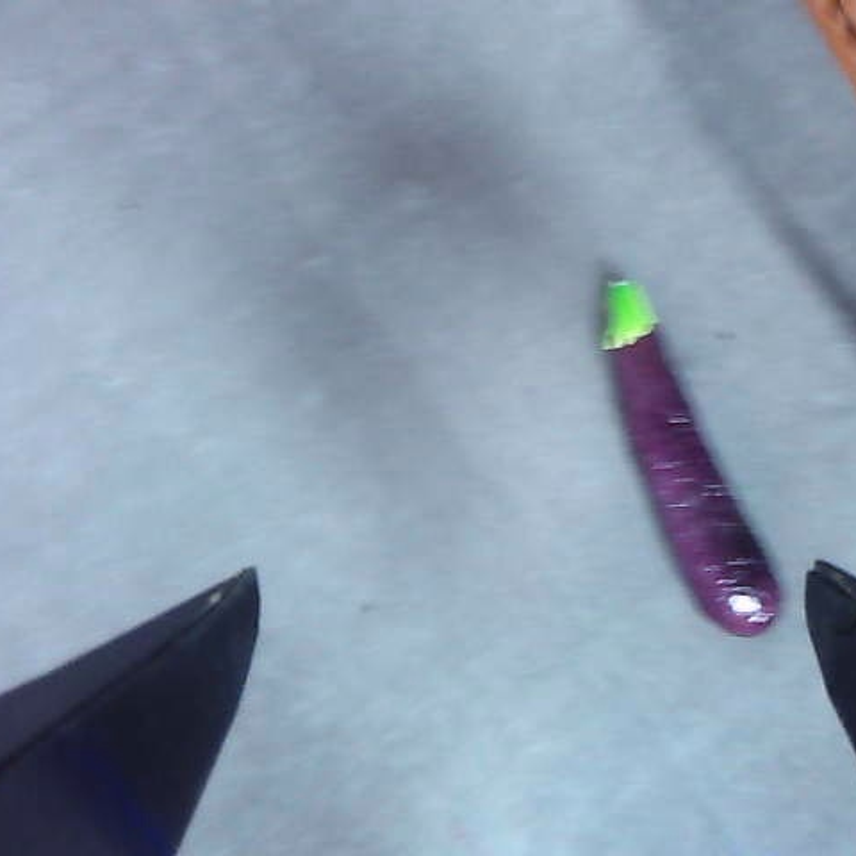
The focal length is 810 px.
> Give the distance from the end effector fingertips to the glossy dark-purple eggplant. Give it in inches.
10 inches
